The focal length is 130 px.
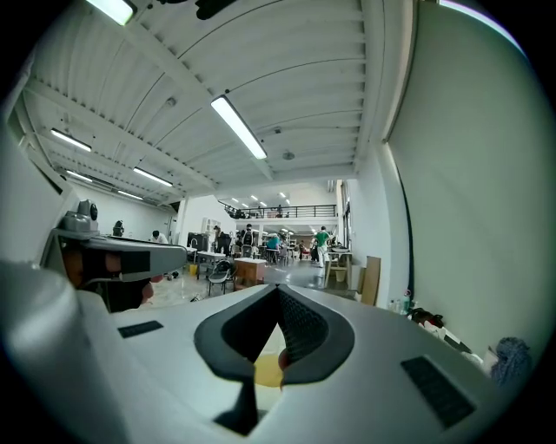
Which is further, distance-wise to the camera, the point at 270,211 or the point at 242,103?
the point at 270,211

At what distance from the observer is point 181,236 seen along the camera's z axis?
389.5cm

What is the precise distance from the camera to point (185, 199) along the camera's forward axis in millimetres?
4164

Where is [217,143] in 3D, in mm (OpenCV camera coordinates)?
(-1075, -1414, 2074)

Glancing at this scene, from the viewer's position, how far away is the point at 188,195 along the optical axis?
4.139 meters

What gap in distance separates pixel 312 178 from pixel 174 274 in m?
4.207

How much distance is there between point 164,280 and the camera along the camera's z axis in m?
2.426

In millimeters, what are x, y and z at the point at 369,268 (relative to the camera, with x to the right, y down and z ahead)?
(1477, 758, 1761)

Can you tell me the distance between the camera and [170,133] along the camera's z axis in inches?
65.42

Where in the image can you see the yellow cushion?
[267,371]

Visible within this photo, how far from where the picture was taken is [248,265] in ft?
8.470

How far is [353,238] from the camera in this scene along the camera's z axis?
3188 mm

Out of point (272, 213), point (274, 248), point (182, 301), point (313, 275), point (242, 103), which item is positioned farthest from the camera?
point (272, 213)

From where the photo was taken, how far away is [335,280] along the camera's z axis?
2921 mm

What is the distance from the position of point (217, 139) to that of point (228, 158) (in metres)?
0.573

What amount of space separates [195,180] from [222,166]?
4.485ft

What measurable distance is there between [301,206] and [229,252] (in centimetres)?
333.0

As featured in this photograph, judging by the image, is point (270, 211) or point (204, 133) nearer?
point (204, 133)
